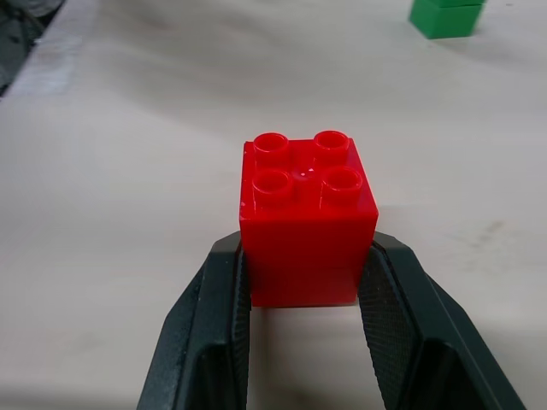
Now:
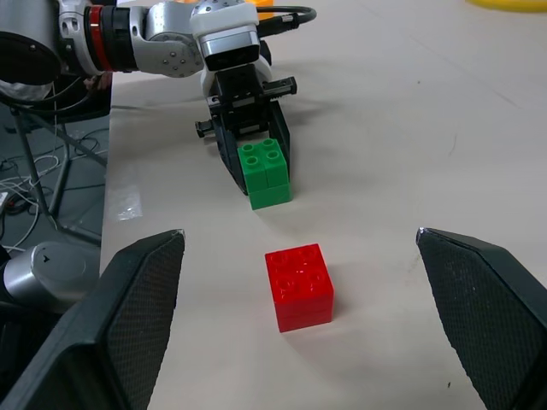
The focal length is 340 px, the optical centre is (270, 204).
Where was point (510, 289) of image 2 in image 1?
on the gripper
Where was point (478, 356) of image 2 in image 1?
on the gripper
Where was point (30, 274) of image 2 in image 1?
out of view
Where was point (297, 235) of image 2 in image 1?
hidden
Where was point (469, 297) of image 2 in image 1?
on the gripper
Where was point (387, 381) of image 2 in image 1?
out of view
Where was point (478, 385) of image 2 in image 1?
on the gripper
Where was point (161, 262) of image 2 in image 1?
on the gripper
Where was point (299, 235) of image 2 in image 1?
hidden
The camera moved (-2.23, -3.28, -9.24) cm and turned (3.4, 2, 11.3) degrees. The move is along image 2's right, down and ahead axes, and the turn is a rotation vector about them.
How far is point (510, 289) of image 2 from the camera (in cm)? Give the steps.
Same point in image 1: it moves with the camera, so can't triangulate
Depth: about 6.5 cm
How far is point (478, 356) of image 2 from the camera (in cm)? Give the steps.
Same point in image 1: it moves with the camera, so can't triangulate
Depth: about 7.4 cm
